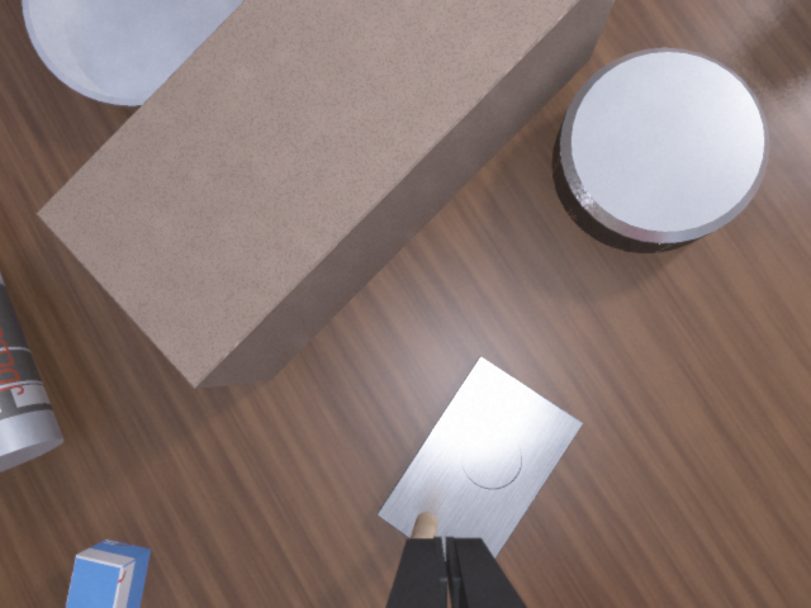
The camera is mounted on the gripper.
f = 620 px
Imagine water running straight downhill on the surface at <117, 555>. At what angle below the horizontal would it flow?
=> 90 degrees
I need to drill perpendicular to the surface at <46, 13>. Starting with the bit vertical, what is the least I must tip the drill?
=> 76 degrees
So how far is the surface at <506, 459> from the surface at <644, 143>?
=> 0.150 m
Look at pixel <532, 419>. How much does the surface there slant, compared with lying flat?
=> 0 degrees
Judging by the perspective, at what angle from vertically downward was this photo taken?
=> 7 degrees
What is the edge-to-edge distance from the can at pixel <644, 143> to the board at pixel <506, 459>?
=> 0.074 m
